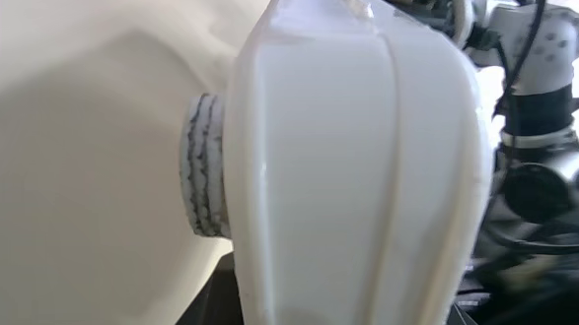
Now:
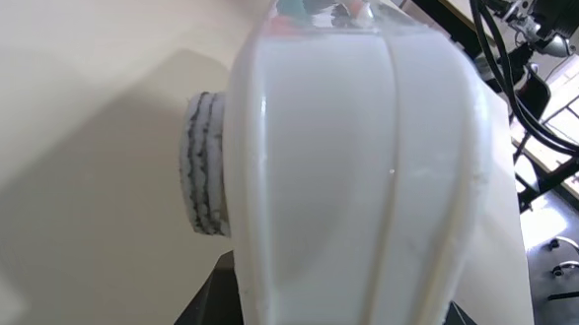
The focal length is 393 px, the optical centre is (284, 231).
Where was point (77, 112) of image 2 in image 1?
out of view
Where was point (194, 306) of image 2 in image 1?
on the gripper
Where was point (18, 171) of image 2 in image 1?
out of view
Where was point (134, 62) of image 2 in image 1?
out of view
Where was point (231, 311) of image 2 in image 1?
on the gripper
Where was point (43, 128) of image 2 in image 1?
out of view
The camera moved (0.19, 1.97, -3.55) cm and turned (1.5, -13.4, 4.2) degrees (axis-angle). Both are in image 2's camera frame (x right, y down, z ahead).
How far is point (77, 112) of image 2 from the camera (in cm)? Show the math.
Match in image 1: out of view, so can't triangulate
Depth: about 16.1 cm
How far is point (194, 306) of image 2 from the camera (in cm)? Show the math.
Match in image 1: it moves with the camera, so can't triangulate
Depth: about 7.0 cm
